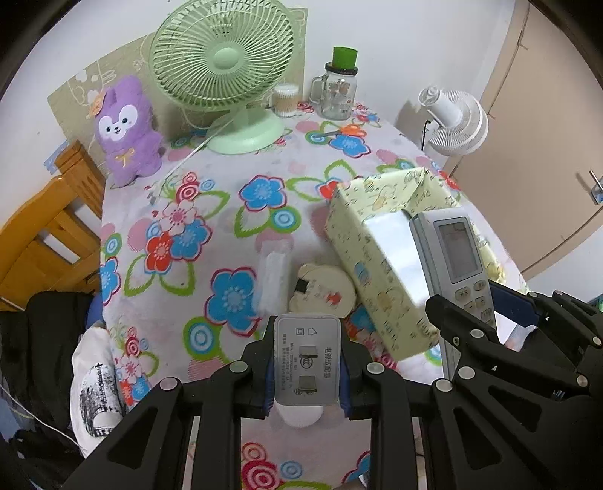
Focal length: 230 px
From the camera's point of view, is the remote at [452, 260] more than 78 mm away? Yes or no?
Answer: yes
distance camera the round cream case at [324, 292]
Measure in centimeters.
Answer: The depth is 28.0 cm.
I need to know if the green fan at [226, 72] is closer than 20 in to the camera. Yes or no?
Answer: yes
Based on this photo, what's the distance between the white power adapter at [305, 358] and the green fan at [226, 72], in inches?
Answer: That's roughly 13.4 in.
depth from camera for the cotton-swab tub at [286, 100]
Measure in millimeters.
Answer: Estimated at 436 mm.
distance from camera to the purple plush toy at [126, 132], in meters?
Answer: 0.284 m from the camera.
